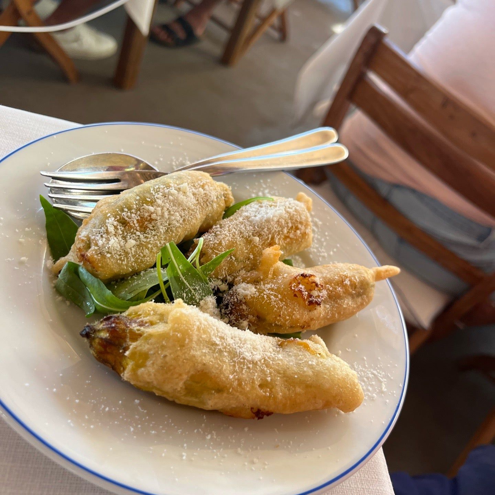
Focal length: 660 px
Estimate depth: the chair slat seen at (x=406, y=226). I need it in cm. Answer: 130
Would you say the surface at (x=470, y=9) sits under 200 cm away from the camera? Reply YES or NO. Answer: YES
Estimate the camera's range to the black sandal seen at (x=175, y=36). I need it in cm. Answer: 231
